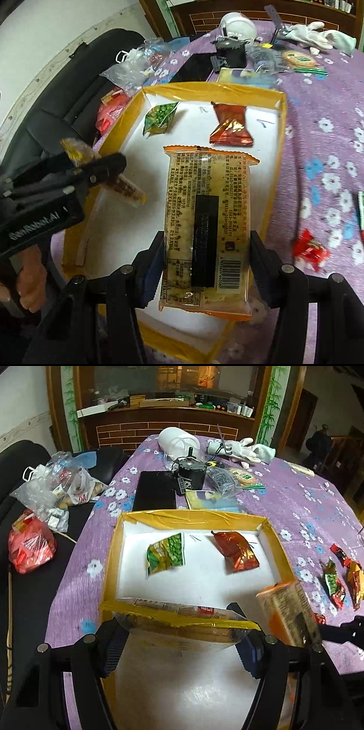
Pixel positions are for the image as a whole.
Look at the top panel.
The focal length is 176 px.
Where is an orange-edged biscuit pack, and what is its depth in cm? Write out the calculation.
Pixel: (205, 224)
Endpoints: (164, 230), (250, 234)
Size in pixels = √((250 - 164)² + (234 - 230)²) = 86 px
Physical size ≈ 5.4 cm
Distance = focal length × physical size / size in pixels = 176 × 5.4 / 86 = 11.1 cm
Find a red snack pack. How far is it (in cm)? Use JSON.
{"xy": [230, 126], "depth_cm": 19.7}
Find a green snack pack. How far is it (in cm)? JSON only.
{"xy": [160, 119], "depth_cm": 21.8}
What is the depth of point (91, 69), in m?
0.731
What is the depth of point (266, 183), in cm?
19.0
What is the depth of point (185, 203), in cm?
11.2
